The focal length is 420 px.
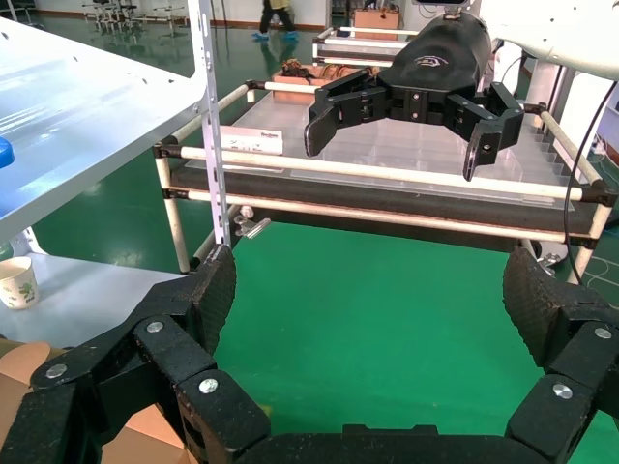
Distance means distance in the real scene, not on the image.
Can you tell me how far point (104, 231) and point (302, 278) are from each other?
5.894ft

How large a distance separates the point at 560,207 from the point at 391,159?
457 mm

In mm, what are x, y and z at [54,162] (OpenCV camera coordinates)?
(-258, -71, 454)

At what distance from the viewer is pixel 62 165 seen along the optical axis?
1.464ft

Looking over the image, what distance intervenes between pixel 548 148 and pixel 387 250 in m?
0.78

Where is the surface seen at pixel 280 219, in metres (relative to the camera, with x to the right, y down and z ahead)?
(-0.073, -0.032, 1.148)

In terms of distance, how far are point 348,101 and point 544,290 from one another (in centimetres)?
21.0

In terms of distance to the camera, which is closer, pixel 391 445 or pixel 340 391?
pixel 391 445

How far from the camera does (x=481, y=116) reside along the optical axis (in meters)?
0.27

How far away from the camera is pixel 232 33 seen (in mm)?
4884

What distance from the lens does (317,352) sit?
600 mm

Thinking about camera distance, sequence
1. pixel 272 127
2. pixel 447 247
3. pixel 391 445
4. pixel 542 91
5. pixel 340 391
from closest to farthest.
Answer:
pixel 391 445, pixel 340 391, pixel 447 247, pixel 272 127, pixel 542 91

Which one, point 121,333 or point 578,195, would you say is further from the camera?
point 578,195

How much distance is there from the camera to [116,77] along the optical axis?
0.67 meters

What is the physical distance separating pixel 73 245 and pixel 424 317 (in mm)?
1970

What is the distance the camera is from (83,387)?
9.6 centimetres

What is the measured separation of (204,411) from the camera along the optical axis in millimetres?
81

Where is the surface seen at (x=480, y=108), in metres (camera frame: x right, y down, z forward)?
(0.118, -0.085, 0.281)

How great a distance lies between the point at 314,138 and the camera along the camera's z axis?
280 millimetres

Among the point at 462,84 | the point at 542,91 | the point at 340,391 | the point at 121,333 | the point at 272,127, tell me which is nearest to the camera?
the point at 121,333

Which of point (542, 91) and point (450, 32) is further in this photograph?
point (542, 91)

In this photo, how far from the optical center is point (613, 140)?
291.3cm

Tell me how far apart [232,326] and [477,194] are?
70.5cm
